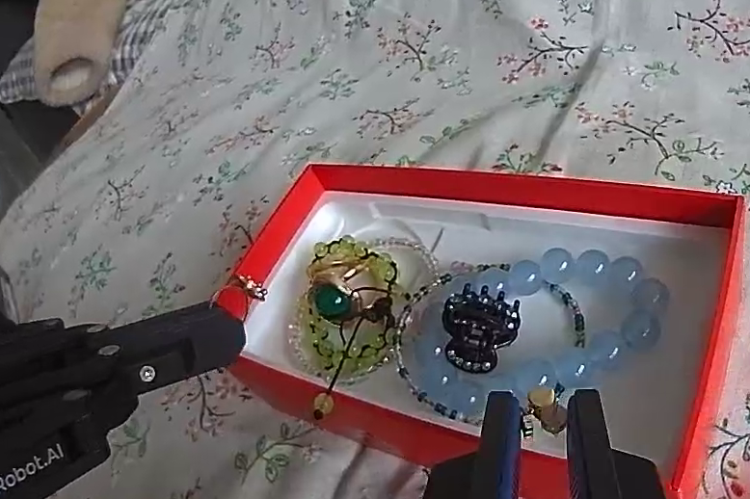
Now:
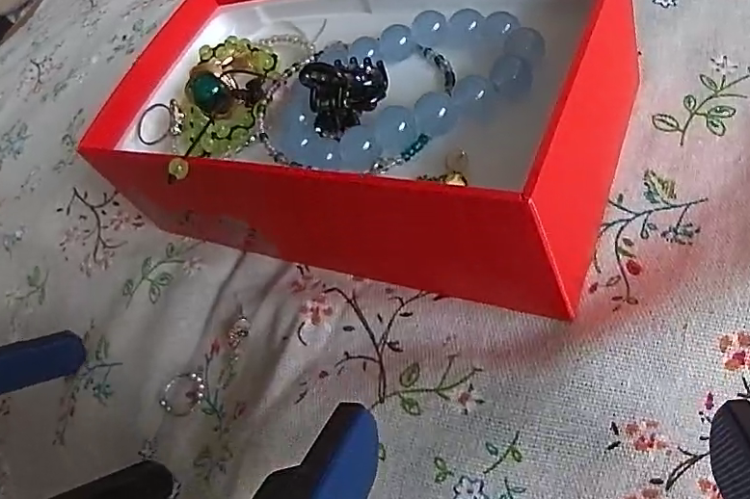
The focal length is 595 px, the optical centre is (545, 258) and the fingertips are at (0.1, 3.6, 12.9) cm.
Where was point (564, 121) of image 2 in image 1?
[705, 398]
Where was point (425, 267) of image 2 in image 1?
[553, 490]
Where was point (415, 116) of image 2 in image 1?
[555, 370]
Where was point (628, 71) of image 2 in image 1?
[734, 300]
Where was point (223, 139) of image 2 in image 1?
[353, 358]
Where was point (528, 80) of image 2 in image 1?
[657, 334]
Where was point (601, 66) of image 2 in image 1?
[725, 326]
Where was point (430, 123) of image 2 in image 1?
[569, 378]
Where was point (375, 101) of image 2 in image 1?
[510, 340]
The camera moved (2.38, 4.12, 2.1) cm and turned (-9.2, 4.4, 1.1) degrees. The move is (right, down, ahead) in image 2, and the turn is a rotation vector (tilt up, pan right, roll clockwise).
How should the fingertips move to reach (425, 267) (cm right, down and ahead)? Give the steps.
In image 1: (553, 490)
Lens distortion: too large to triangulate
Depth ≈ 15.4 cm
Right of the camera = (x - centre x) × depth / focal length = (425 - 545) × 15.4 / 595 = -3.1 cm
Down from the camera = (y - centre y) × depth / focal length = (267 - 258) × 15.4 / 595 = 0.2 cm
From the fingertips = (right, down, depth) - fingertips = (-3.1, 0.2, 15.4) - (0.1, 3.6, 12.9) = (-3.2, -3.4, 2.5) cm
Would the fingertips close on that exact spot? no
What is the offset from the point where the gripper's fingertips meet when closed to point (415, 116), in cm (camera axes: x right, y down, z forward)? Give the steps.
In image 1: (555, 370)
Lens distortion: small
Corrected for the turn = (555, 370) rotated by (9.2, -4.4, -1.1) degrees = (511, 273)
Disparity in y = 273 - 116 = 157 px
Pixels from centre = 273 - 258 = 15 px
Depth = (focal length × move down - pixels from centre × move ahead) / disparity = (595 × 4.12 - 15 × 2.1) / 157 = (2451.4 - 31.5) / 157 = 2419.9 / 157 = 15.4 cm
Right of the camera ≈ -3.5 cm
Down from the camera ≈ -3.8 cm
From the fingertips = (right, down, depth) - fingertips = (-3.5, -3.8, 15.4) - (0.1, 3.6, 12.9) = (-3.6, -7.4, 2.5) cm
Would the fingertips close on that exact spot? no
